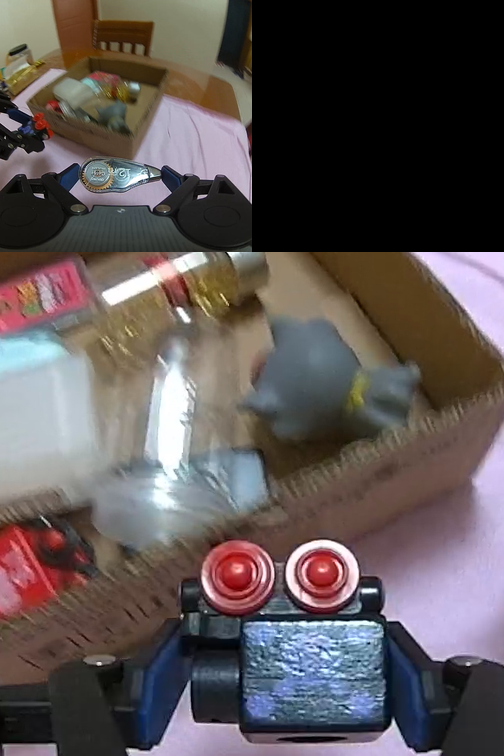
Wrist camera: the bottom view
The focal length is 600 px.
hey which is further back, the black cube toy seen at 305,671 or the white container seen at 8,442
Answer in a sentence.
It's the white container.
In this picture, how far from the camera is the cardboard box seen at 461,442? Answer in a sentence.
It's roughly 9.1 inches from the lens.
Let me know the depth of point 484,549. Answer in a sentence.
Its depth is about 10.8 inches.
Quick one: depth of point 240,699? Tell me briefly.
About 5.2 inches from the camera.
